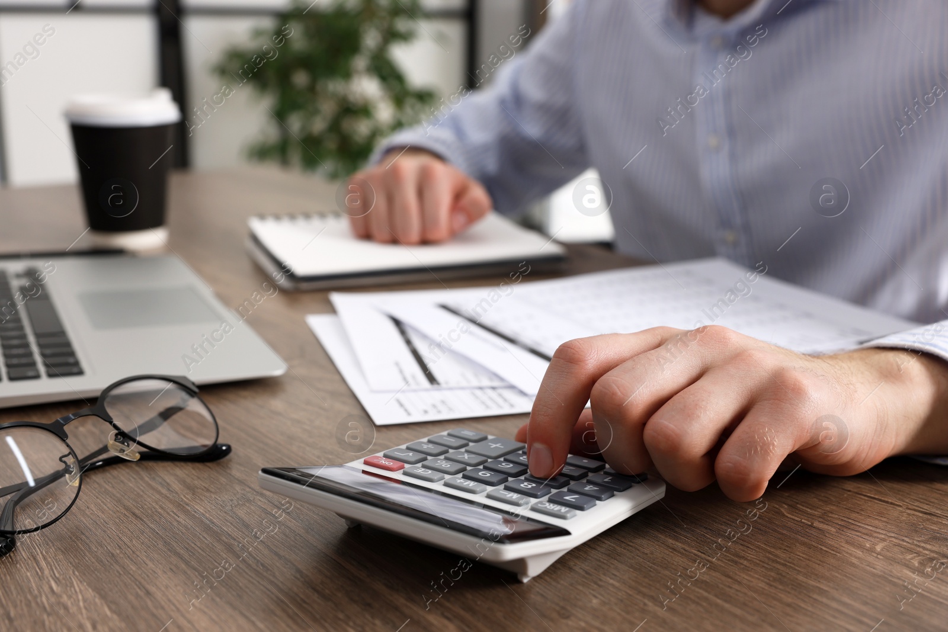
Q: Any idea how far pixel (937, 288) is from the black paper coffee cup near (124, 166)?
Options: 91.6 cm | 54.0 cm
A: 54.0 cm
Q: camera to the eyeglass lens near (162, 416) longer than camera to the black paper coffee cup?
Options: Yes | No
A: No
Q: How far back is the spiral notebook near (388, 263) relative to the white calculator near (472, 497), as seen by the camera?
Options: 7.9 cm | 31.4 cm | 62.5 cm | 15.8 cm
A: 31.4 cm
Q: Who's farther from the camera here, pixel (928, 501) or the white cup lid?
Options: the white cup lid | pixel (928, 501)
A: the white cup lid
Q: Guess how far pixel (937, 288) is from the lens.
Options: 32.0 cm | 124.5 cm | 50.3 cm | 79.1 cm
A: 79.1 cm
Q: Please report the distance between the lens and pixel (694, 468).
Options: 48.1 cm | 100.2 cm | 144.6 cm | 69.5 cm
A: 48.1 cm
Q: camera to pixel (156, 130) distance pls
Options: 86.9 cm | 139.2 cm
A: 86.9 cm
